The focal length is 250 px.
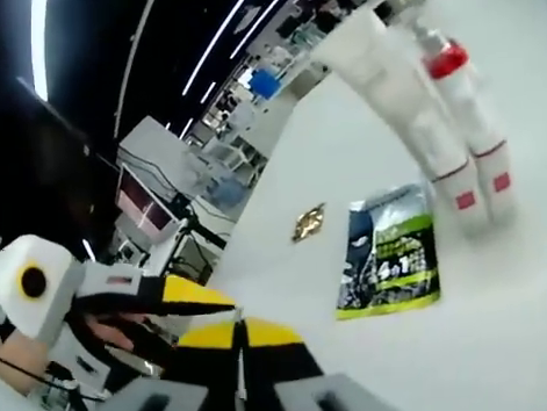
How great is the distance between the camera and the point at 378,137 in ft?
1.241

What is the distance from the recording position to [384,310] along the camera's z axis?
7.47 inches

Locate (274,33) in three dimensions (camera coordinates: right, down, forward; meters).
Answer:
(0.159, -3.860, 4.473)

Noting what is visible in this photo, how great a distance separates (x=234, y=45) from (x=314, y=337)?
6.073 m

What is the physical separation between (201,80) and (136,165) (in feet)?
8.593

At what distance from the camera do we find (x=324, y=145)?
0.549m

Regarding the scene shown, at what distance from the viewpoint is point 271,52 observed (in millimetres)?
4785

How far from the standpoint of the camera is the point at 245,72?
5.046 m

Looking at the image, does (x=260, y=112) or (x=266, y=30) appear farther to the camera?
(x=266, y=30)

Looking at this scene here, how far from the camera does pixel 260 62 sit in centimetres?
492.8

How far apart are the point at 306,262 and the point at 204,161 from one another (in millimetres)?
4020

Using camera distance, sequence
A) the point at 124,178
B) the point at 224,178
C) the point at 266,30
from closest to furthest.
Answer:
the point at 124,178 < the point at 224,178 < the point at 266,30

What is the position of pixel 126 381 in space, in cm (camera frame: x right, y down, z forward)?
(-8.7, 11.0, 10.0)

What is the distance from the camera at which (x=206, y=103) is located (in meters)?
5.258

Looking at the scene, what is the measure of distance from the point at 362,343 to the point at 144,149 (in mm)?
5005

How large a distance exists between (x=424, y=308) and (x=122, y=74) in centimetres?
390.8

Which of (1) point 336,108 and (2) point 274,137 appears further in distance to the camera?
(2) point 274,137

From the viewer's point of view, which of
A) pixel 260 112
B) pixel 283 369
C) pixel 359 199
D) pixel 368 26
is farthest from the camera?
pixel 260 112

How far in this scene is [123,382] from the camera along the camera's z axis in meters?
0.099

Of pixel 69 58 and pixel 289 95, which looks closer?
pixel 69 58

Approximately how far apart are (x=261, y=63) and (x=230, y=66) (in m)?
0.749

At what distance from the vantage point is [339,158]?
451 millimetres

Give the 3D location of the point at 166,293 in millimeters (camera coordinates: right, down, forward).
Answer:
(-67, 56, 138)
